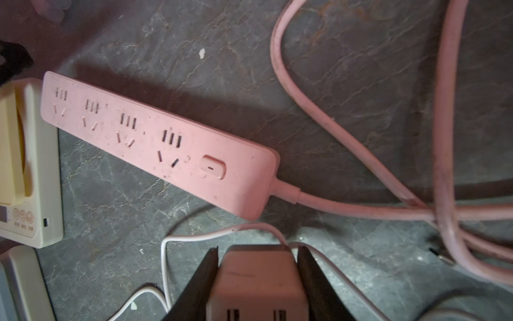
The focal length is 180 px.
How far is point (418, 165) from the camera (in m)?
0.106
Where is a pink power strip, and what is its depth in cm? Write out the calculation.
Position in the image: (225, 168)
Opposite edges: (144, 170), (165, 111)
Span in pixels = sqrt((165 - 144)**2 + (170 - 111)**2) = 63 px
Real span ~ 4.4 cm
Depth = focal length * real span / span in pixels = 180 * 4.4 / 63 = 12.6 cm
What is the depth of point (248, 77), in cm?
13.5
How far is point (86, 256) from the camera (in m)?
0.206
